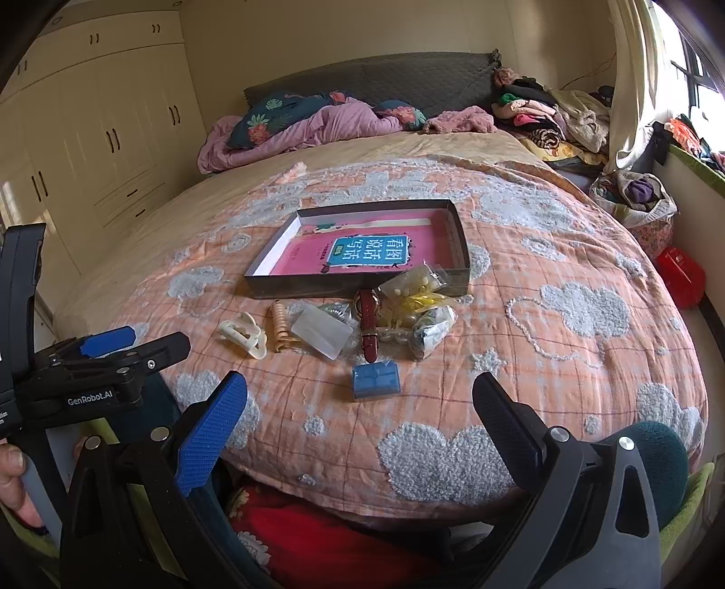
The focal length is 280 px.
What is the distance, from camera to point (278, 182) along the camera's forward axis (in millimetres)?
853

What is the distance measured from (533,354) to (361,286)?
0.709 ft

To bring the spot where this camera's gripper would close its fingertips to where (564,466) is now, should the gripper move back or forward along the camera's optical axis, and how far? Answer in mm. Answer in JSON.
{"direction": "back", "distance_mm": 81}

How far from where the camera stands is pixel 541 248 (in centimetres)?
37.2

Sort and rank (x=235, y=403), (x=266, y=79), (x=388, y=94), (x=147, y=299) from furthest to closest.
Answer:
(x=266, y=79) → (x=388, y=94) → (x=147, y=299) → (x=235, y=403)

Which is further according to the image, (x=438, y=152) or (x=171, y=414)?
(x=438, y=152)

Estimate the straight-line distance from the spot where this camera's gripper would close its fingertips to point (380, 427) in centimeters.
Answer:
13.4

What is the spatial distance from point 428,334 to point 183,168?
2946mm

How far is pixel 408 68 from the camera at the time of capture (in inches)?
60.40

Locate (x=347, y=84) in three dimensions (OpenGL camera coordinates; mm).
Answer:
(-98, 1654, -1697)

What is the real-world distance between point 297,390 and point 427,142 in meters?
1.229

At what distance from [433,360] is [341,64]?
2398 mm

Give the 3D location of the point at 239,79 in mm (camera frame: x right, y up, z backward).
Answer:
(-1168, 2117, -1881)

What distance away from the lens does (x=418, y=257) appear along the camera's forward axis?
40.0 cm

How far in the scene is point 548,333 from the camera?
10.14 inches

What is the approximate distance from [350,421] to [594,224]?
57.8 centimetres

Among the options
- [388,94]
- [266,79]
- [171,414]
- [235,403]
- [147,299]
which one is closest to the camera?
[235,403]

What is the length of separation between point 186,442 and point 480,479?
0.240 meters

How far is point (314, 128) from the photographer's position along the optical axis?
1.433 m

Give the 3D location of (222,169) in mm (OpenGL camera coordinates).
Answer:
(-895, 831, -1506)

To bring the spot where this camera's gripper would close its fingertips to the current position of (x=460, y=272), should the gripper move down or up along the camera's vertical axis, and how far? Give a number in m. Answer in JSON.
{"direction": "up", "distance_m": 0.065}

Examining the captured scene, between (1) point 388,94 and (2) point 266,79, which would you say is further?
(2) point 266,79

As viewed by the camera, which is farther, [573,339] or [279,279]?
[279,279]

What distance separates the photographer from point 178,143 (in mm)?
2005

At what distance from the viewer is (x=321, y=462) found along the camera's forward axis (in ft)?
0.770

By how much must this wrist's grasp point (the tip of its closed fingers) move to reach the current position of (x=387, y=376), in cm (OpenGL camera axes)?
(2.3, -3.6, -11.7)

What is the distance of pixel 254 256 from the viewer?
49.0 centimetres
